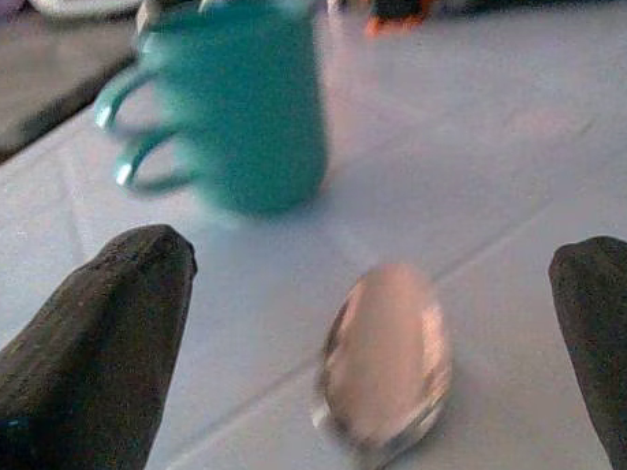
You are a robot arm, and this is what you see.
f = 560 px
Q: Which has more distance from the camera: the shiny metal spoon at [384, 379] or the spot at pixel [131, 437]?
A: The shiny metal spoon at [384, 379]
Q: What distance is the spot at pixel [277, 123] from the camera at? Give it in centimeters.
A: 24.2 centimeters
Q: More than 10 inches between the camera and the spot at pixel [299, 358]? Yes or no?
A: No
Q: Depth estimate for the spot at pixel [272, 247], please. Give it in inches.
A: 10.0 inches
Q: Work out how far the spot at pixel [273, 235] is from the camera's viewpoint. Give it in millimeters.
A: 262 millimeters
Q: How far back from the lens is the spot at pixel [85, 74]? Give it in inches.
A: 22.6 inches
